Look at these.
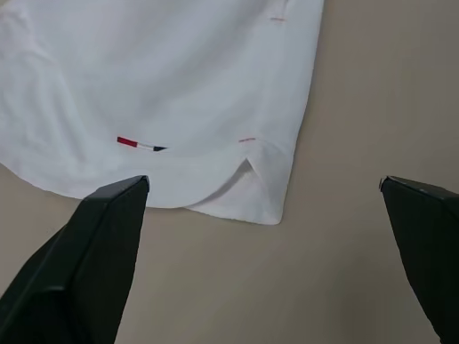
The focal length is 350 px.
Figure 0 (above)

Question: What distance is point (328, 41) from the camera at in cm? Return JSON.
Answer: {"estimate_cm": 23.2}

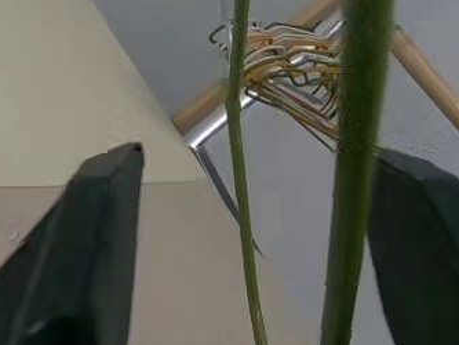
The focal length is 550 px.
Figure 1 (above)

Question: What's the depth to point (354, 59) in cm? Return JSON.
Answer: {"estimate_cm": 6.8}

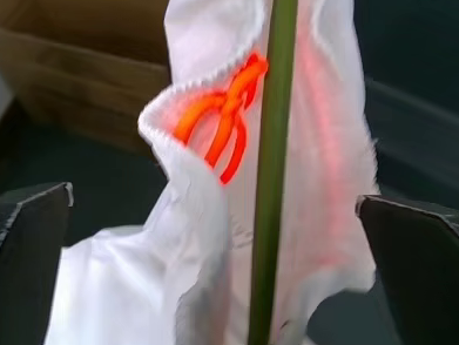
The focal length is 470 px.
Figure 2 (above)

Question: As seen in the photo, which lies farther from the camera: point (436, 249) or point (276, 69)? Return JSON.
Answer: {"estimate": "point (276, 69)"}

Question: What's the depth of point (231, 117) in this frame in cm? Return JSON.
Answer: {"estimate_cm": 12.0}

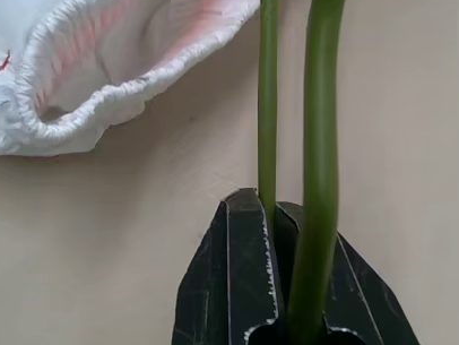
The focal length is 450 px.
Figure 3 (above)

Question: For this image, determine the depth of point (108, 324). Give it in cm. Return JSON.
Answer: {"estimate_cm": 12.5}

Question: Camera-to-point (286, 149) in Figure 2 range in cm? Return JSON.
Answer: {"estimate_cm": 11.1}

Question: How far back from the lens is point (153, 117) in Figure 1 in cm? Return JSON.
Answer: {"estimate_cm": 76.9}

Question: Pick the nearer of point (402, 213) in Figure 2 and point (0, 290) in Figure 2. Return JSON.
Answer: {"estimate": "point (0, 290) in Figure 2"}

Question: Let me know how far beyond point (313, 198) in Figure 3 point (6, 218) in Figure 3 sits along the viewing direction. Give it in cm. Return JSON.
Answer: {"estimate_cm": 6.9}

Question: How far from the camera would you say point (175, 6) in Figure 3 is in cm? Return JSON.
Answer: {"estimate_cm": 12.1}

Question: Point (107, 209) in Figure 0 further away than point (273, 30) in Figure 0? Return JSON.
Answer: {"estimate": false}

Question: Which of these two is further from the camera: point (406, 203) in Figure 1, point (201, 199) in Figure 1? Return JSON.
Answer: {"estimate": "point (201, 199) in Figure 1"}

